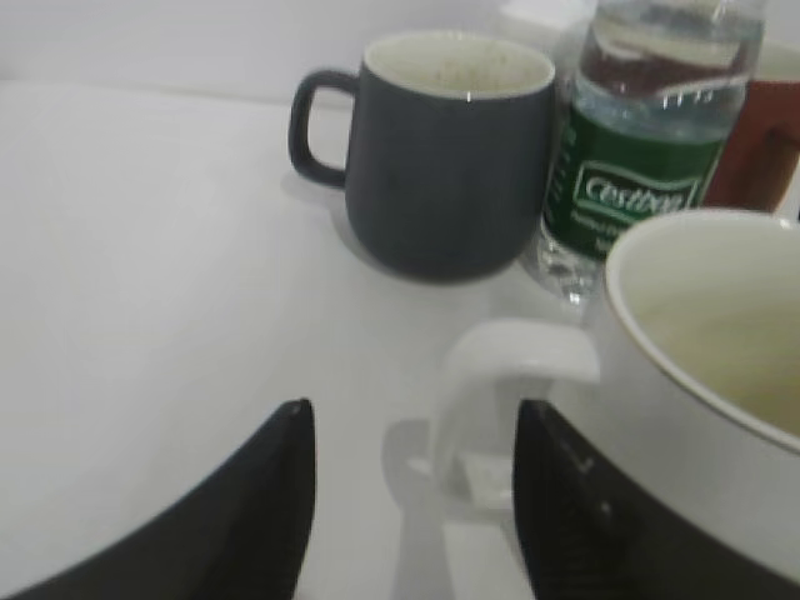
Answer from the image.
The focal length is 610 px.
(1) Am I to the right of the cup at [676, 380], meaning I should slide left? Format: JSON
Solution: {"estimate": false}
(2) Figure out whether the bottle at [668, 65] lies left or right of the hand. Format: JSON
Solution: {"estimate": "right"}
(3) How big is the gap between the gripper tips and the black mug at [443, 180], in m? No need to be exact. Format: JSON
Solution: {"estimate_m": 0.14}
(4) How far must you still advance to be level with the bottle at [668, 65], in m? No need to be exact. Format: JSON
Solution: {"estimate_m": 0.12}
